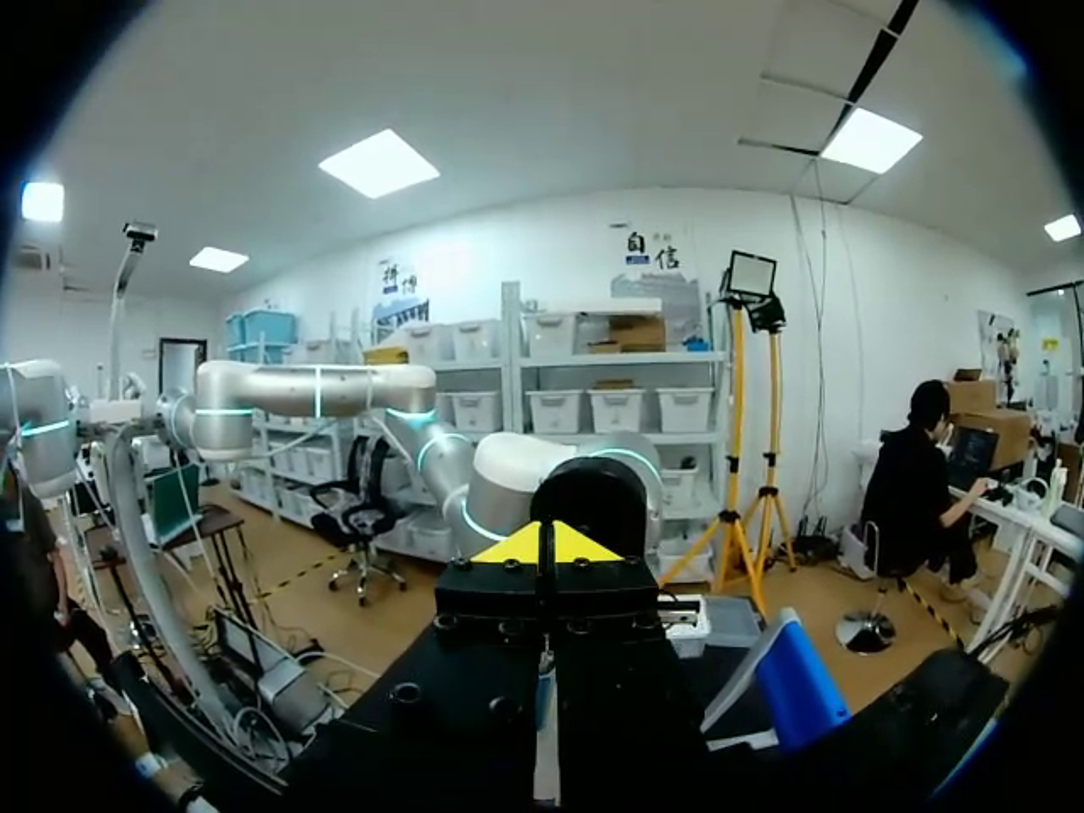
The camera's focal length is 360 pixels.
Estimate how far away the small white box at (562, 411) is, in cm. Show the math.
True span ≈ 25.1 cm
Edge pixels: (532, 411), (580, 411)
Span in pixels = 580 - 532 = 48 px
Distance = focal length · true span / span in pixels = 360 · 25.1 / 48 = 188.2 cm
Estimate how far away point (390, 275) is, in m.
2.71
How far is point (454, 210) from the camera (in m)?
2.53
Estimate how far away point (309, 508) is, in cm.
243.9
